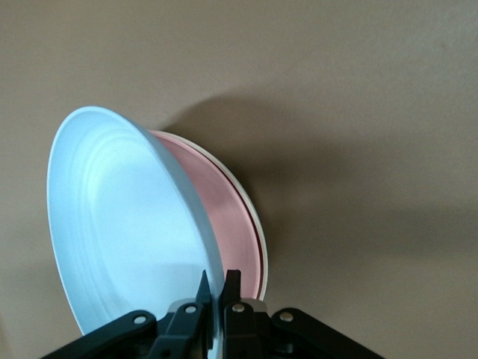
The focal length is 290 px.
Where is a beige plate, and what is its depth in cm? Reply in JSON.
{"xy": [259, 232], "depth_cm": 20.0}
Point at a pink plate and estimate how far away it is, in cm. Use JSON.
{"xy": [231, 224], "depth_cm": 20.2}
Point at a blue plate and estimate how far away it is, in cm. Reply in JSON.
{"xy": [119, 224], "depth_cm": 22.2}
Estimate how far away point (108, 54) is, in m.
0.258
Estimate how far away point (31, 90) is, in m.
0.316
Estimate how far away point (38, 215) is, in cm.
36.7
